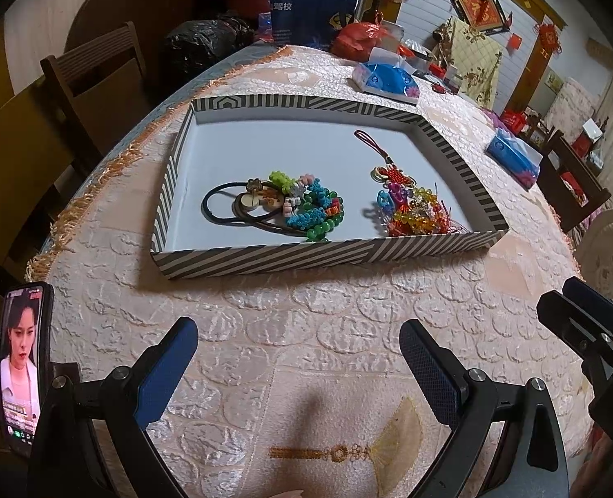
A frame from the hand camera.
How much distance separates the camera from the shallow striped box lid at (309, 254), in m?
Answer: 0.163 m
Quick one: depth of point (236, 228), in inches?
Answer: 7.6 in
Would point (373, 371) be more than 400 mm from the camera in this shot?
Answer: Nope
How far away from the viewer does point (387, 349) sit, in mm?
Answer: 159 mm
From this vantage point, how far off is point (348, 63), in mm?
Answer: 565 mm
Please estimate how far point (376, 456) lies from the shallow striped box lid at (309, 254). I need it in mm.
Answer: 143 mm
